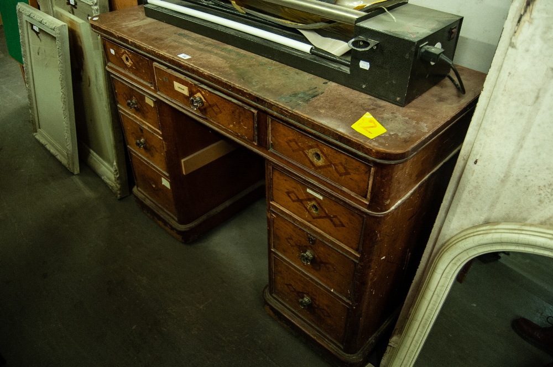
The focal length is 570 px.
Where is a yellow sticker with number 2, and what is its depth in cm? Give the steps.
Position in the image: (369, 126)
Edges: (355, 122), (385, 131)
Size in the image = √((385 - 355)² + (131 - 122)²) = 31 px
Physical size ≈ 7.9 cm
Depth = focal length · physical size / size in the image = 570 · 7.9 / 31 = 145.3 cm
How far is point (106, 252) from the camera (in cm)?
247.5
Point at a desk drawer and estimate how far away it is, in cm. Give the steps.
Position in the image: (321, 159)
Edges: (270, 131), (370, 185)
Size in the image = √((370 - 270)² + (185 - 131)²) = 114 px
Physical size ≈ 30.5 cm
Depth = focal length · physical size / size in the image = 570 · 30.5 / 114 = 152.5 cm
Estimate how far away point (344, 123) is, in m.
1.468
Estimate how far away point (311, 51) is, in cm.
168.0
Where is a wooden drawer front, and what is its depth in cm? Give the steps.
Position in the image: (208, 101)
Edges: (154, 68), (254, 128)
Size in the image = √((254 - 154)² + (128 - 68)²) = 117 px
Physical size ≈ 36.4 cm
Depth = focal length · physical size / size in the image = 570 · 36.4 / 117 = 177.3 cm
